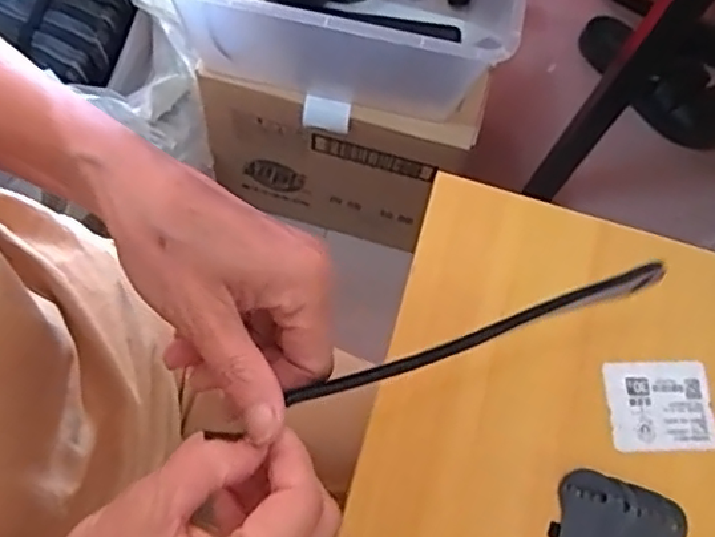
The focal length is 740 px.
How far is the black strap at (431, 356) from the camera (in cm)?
30.2
